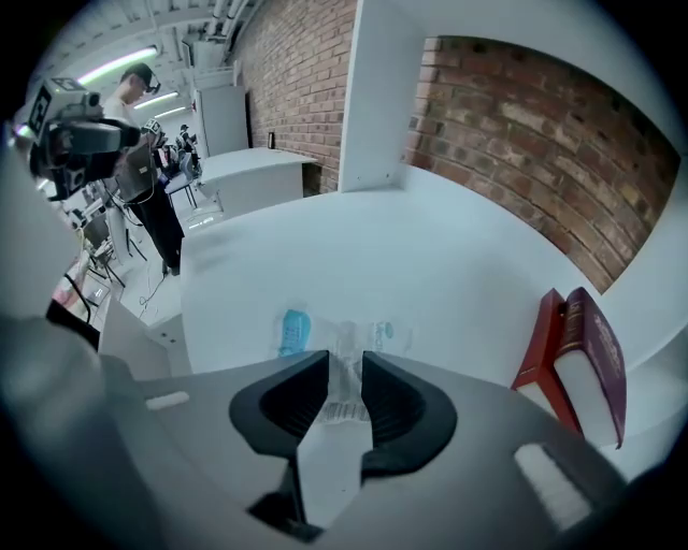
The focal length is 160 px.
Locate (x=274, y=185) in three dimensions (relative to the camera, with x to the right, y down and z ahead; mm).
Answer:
(-385, -467, 761)

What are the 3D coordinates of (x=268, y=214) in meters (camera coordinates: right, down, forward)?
(-0.152, -0.113, 0.285)

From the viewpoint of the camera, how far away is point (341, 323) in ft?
0.507

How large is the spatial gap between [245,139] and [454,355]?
2.558 meters

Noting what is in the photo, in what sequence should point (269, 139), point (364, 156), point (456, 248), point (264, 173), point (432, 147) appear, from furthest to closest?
point (269, 139)
point (264, 173)
point (432, 147)
point (364, 156)
point (456, 248)

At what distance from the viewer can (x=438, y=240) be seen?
28.5 cm

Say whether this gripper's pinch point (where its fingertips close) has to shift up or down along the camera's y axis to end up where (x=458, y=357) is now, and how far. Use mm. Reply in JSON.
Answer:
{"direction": "down", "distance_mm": 35}

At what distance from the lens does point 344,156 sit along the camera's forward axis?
1.069 feet

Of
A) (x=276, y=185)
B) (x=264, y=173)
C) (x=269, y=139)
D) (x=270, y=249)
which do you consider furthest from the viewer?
(x=269, y=139)

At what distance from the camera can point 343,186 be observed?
1.255 feet

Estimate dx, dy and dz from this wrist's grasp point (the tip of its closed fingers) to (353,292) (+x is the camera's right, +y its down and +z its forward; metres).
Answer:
(0.014, -0.030, 0.076)

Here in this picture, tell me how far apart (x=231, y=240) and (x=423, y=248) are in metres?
0.314

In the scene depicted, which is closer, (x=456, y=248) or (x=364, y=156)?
(x=456, y=248)

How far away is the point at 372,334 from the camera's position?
0.152 m

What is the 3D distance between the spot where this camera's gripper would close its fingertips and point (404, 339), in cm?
7.8

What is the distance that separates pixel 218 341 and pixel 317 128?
105.5 centimetres

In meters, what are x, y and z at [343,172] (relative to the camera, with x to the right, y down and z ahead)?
(-0.009, -0.242, 0.354)

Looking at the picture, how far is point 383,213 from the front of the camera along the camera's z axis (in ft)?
1.093

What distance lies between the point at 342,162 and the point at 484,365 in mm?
447

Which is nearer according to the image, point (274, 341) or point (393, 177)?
point (274, 341)

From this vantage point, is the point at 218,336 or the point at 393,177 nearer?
the point at 218,336

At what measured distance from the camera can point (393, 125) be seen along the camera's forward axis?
1.117 ft

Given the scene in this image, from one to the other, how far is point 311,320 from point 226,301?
98 millimetres

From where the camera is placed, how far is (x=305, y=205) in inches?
12.67

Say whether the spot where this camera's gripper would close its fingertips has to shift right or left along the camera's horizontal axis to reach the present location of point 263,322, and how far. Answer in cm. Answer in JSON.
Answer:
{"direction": "left", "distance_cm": 7.4}

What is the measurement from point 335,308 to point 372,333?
45mm

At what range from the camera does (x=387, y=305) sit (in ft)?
0.573
